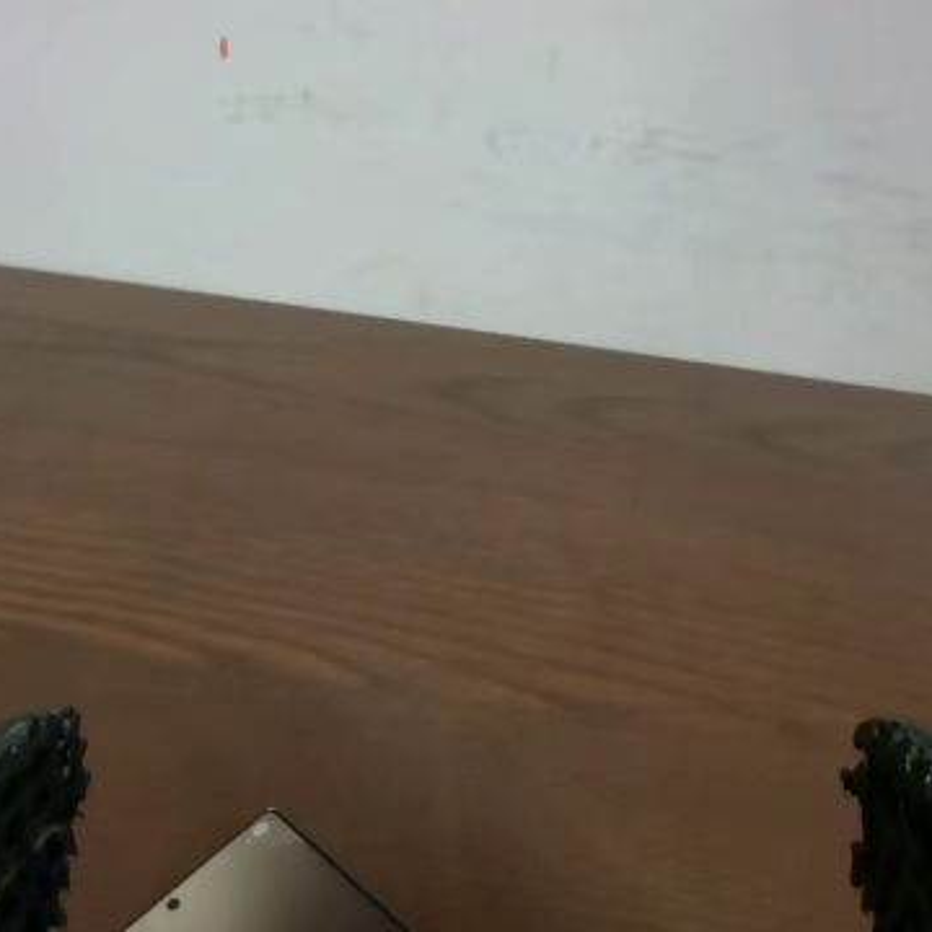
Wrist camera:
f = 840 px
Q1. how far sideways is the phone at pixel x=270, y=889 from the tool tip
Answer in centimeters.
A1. Maybe 6.4 cm left.

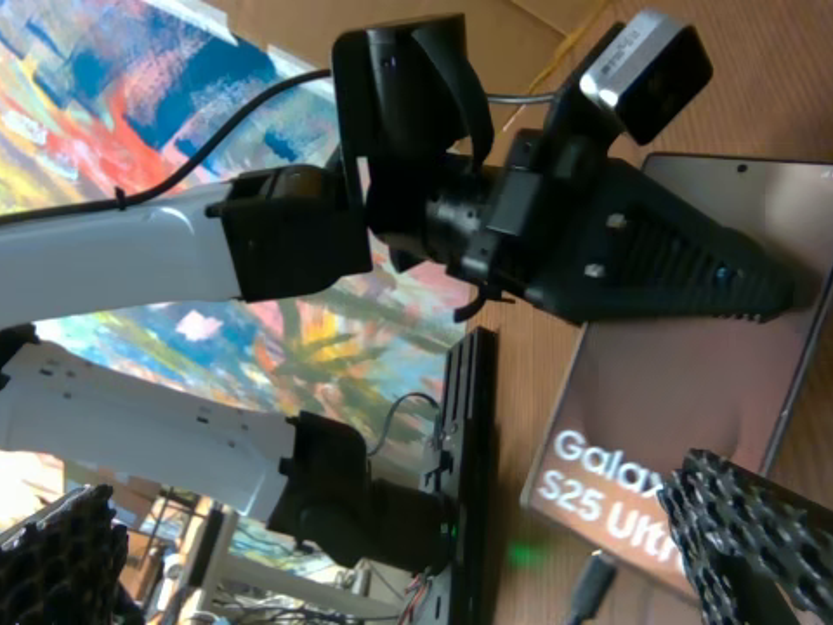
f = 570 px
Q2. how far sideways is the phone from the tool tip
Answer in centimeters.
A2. Maybe 11.1 cm right.

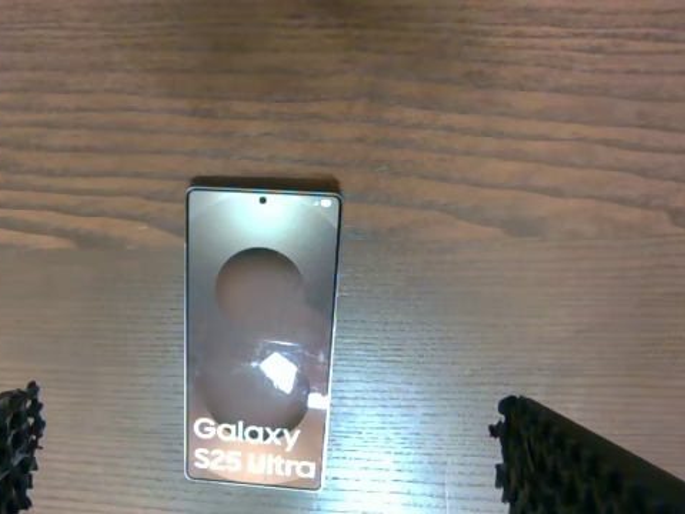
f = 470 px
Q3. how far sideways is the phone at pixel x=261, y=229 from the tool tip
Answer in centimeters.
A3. Maybe 0.8 cm left.

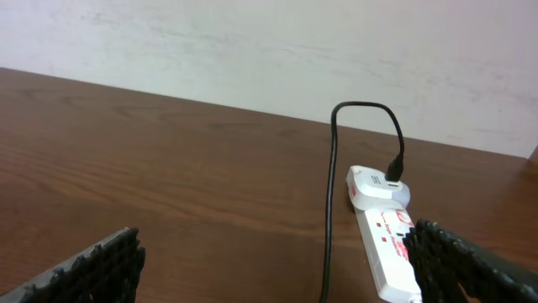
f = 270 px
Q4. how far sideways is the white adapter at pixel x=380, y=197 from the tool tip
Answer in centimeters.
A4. Maybe 13.6 cm right.

